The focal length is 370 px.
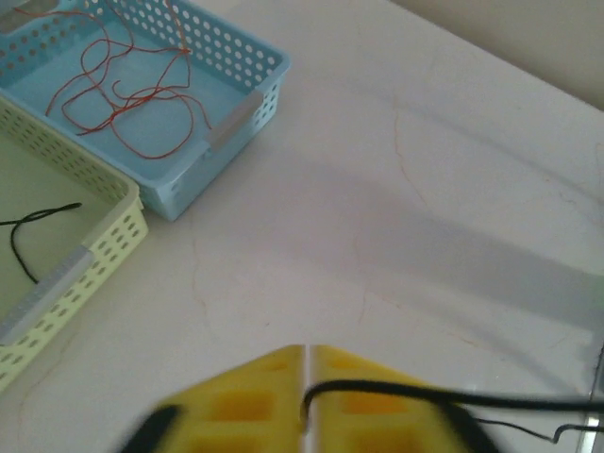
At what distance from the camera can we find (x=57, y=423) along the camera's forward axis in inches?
11.45

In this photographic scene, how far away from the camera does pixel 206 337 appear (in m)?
0.333

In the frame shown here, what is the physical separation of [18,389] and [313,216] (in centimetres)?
30.0

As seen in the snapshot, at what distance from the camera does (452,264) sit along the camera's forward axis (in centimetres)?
39.6

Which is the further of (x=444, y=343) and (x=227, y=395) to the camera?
(x=444, y=343)

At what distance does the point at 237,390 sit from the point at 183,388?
278mm

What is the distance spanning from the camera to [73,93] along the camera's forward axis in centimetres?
43.2

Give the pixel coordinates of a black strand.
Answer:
[21, 222]

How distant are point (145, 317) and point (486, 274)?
13.62 inches

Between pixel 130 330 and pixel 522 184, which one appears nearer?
pixel 130 330

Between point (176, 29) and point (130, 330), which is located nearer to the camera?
point (130, 330)

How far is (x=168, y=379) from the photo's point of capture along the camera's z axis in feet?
1.030

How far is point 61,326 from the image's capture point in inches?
12.37

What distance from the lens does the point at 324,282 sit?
37.0 cm

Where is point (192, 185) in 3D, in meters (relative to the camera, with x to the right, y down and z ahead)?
(-0.107, -0.040, 0.362)

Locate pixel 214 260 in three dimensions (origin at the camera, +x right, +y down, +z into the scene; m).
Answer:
(-0.087, 0.034, 0.366)

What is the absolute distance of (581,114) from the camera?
0.530 meters

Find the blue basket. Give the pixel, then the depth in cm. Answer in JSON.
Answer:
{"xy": [241, 66], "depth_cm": 43.2}

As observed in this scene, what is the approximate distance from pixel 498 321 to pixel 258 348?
0.242m

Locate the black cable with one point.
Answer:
(453, 396)
